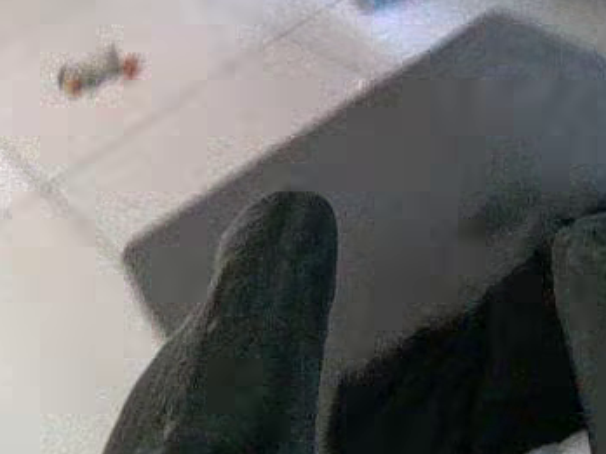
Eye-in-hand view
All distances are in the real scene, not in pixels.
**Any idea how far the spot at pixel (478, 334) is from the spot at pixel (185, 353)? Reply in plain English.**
Straight-line distance, the spot at pixel (478, 334) to the spot at pixel (185, 353): 0.45 m.

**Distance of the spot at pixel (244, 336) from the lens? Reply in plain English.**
From the lens, the spot at pixel (244, 336) is about 0.07 m away.

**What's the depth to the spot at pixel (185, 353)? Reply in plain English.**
From the look of it, the spot at pixel (185, 353) is 0.07 m from the camera.

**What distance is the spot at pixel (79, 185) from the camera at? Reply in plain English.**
The distance between the lens and the spot at pixel (79, 185) is 1.27 m.

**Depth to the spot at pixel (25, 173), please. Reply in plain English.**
The z-distance from the camera to the spot at pixel (25, 173) is 1.32 m.

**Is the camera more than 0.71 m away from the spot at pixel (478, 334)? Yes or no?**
No

